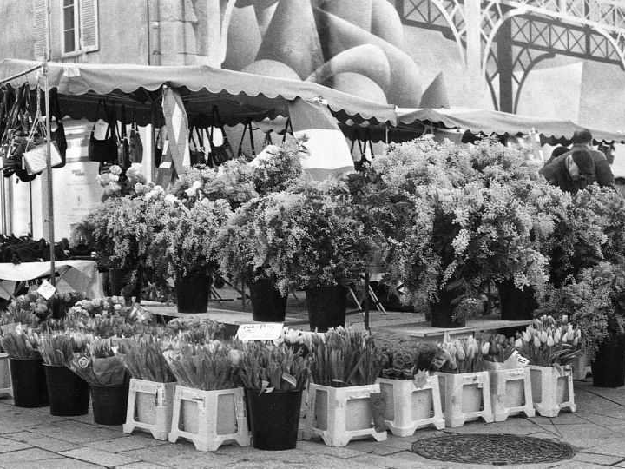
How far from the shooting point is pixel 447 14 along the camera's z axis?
62.4 ft

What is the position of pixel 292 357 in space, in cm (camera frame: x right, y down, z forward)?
(-11, 68, 556)

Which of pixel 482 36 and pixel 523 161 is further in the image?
pixel 482 36

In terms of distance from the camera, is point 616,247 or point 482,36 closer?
point 616,247

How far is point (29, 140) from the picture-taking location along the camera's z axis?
362 inches

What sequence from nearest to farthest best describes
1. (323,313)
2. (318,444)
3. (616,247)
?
(318,444), (323,313), (616,247)

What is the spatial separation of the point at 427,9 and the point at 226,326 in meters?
12.2

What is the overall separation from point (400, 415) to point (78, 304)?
2.93 meters

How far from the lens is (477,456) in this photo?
17.6 ft

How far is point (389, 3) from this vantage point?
17853 mm

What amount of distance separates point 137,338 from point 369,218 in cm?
171

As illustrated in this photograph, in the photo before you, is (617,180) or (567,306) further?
(617,180)

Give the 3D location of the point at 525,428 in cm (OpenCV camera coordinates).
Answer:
(129, 118, 610)

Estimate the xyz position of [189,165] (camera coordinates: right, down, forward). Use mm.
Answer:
(-1224, -688, 10030)

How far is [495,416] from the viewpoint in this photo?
20.6 ft

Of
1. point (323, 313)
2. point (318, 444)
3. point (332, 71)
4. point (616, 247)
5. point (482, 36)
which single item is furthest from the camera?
point (482, 36)

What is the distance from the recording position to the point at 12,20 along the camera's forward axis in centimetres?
1793

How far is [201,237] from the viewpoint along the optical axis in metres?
7.56

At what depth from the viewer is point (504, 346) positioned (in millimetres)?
6451

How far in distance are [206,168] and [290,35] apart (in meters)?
7.96

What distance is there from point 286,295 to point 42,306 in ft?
6.46

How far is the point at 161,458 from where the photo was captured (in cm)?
534

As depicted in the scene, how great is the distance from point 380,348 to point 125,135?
6249 millimetres
